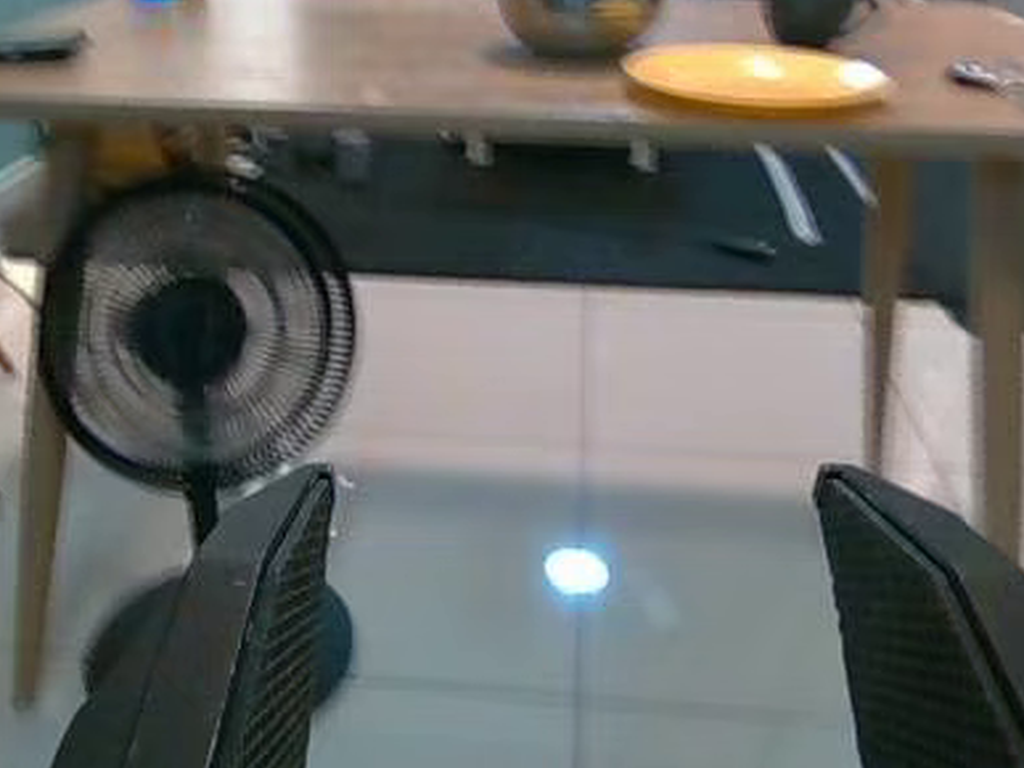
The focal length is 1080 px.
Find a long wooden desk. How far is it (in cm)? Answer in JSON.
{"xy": [406, 72], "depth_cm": 92.6}
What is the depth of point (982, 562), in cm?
8.4
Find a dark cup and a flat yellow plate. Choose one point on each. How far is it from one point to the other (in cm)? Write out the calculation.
Dark cup: pixel (818, 11), depth ~ 95.5 cm
Flat yellow plate: pixel (755, 78), depth ~ 89.5 cm
Offset in the image plane ~ 10.5 cm
Depth offset = 95.5 - 89.5 = 6.0 cm
Straight-line distance = sqrt(offset in the image plane**2 + depth offset**2) = sqrt(10.5**2 + 6.0**2) = 12.1 cm
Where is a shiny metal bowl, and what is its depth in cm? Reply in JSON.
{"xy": [575, 3], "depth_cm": 92.3}
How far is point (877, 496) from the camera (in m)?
0.099
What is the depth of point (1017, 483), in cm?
95.3
